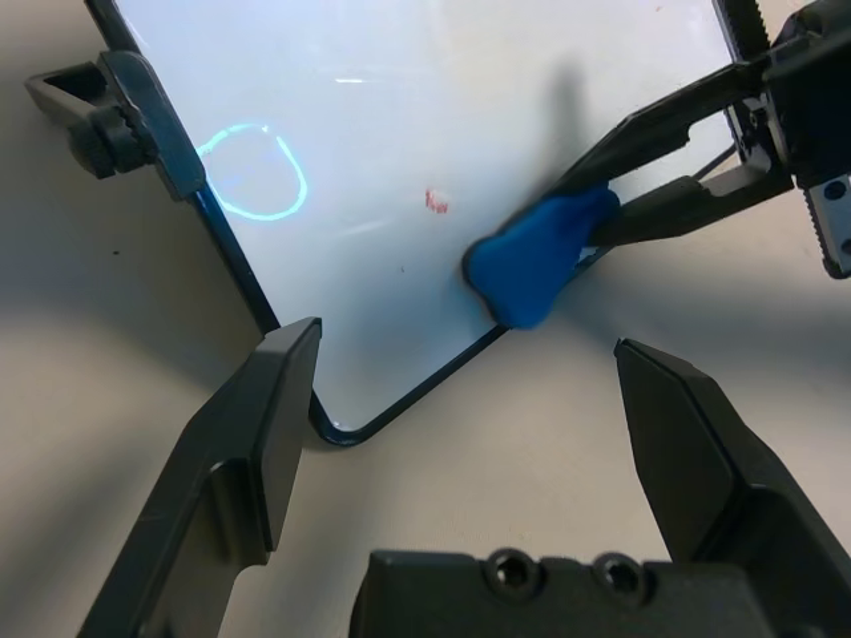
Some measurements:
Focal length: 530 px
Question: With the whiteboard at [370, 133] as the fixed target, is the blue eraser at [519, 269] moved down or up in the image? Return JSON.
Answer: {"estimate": "up"}

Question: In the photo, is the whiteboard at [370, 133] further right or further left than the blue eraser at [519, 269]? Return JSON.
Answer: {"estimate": "left"}

